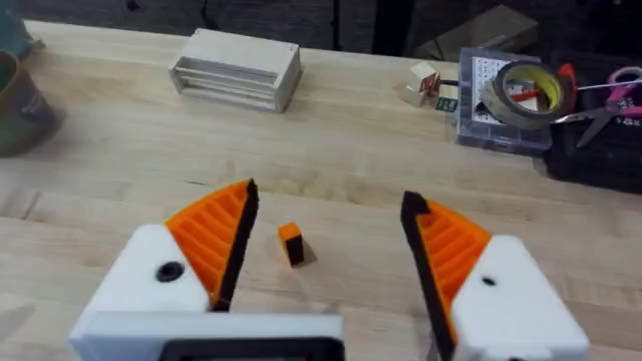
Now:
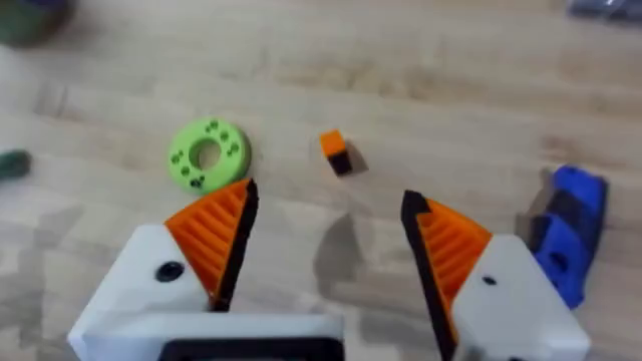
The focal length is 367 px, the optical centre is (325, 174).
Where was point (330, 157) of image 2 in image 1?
[286, 243]
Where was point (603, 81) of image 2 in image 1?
[488, 189]
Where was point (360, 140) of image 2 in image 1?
[310, 236]
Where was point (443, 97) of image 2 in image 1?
[375, 201]
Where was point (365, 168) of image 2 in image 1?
[315, 259]
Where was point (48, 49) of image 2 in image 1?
[25, 159]
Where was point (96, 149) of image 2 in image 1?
[60, 248]
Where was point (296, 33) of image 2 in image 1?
[256, 151]
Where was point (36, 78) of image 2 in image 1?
[7, 184]
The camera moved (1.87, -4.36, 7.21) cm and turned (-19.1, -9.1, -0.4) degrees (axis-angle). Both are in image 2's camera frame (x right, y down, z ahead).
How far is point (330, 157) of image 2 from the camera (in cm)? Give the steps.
Match in image 1: (286, 243)
Lens distortion: small
Without the rotation = (286, 243) rotated by (19.1, 9.1, 0.4) degrees = (345, 119)
Shift in y = 119 - 157 = -38 px
Pixels from centre = 119 - 174 = -55 px
Depth = (focal length × move down - pixels from centre × move ahead) / shift = (367 × (-4.36) - (-55) × 7.21) / (-38) = (-1600.12 - (-396.55)) / (-38) = -1203.57 / (-38) = 31.7 cm
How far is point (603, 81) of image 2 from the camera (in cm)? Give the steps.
Match in image 1: (488, 189)
Lens distortion: small
Without the rotation = (488, 189) rotated by (19.1, 9.1, 0.4) degrees = (574, 60)
Shift in x = 574 - 603 = -29 px
Pixels from centre = 574 - 325 = 249 px
Depth = (focal length × move right - pixels from centre × move ahead) / shift = (367 × 1.87 - 249 × 7.21) / (-29) = (686.29 - 1795.29) / (-29) = -1109 / (-29) = 38.2 cm
